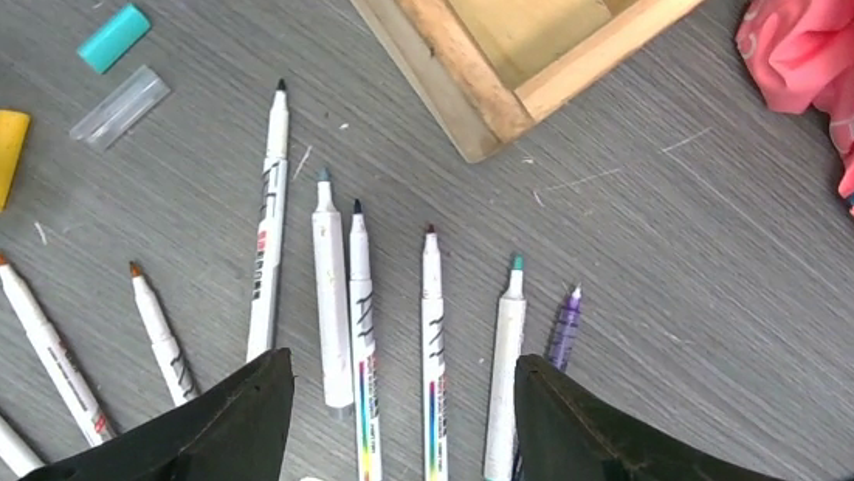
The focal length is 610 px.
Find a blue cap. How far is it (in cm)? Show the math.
Location: (106, 45)
Opposite edges: (89, 62), (140, 13)
Span in the image = sqrt((140 - 89)**2 + (62 - 13)**2) = 71 px
True span ~ 2.9 cm
Distance = focal length * true span / span in the image = 610 * 2.9 / 71 = 24.9 cm
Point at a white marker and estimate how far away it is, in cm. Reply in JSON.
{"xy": [499, 455], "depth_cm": 28.3}
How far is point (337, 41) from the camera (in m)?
0.269
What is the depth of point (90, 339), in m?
0.262
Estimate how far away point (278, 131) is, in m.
0.261
